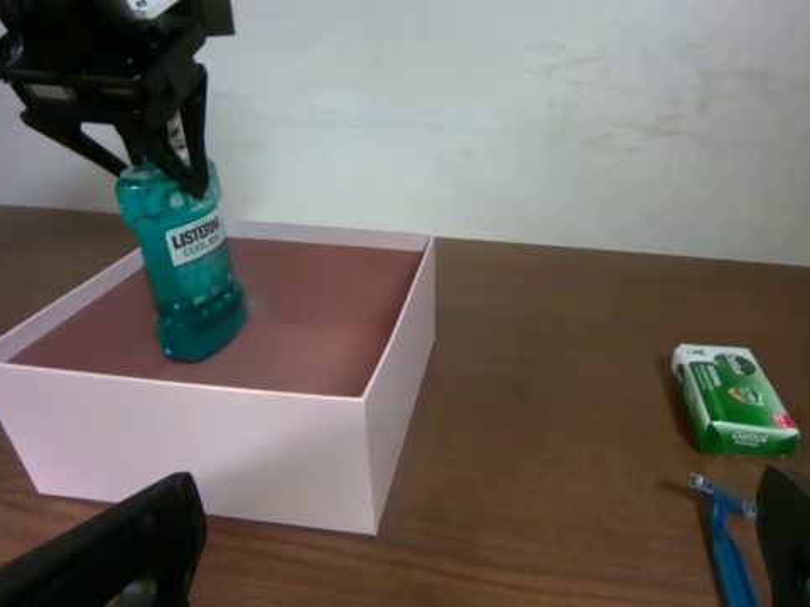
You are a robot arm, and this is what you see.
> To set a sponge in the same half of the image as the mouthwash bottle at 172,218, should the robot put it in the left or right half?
left
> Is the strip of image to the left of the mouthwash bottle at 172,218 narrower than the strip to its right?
yes
